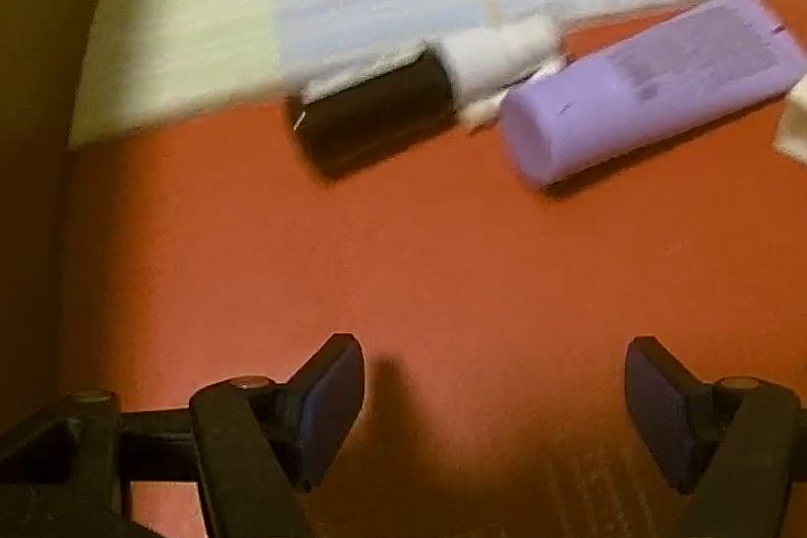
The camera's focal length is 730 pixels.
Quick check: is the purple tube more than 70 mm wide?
No
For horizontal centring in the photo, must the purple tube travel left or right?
left
